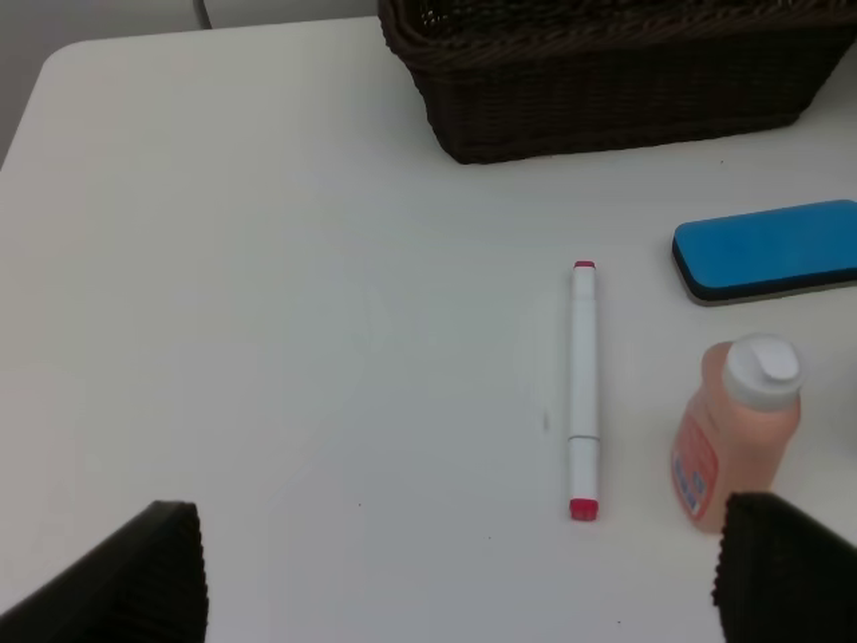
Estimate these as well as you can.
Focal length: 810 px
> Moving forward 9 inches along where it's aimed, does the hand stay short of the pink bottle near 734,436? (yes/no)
no
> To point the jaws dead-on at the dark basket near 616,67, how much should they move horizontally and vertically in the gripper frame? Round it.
4 inches to the right, 1 inch up
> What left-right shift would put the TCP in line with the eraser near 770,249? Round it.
7 inches to the right
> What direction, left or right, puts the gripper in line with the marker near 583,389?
right
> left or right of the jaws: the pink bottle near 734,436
right
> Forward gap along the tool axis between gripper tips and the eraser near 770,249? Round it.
13 inches
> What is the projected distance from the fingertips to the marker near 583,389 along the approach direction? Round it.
10 inches
